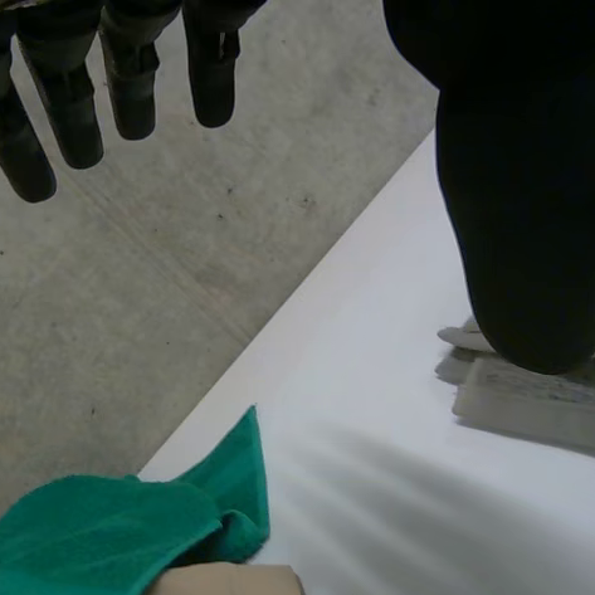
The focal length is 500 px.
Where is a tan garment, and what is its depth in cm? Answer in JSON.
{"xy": [204, 584], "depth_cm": 27.8}
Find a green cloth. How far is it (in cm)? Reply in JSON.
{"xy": [87, 540], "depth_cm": 33.9}
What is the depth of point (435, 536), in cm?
24.6
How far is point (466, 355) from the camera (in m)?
0.326
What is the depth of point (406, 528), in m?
0.262
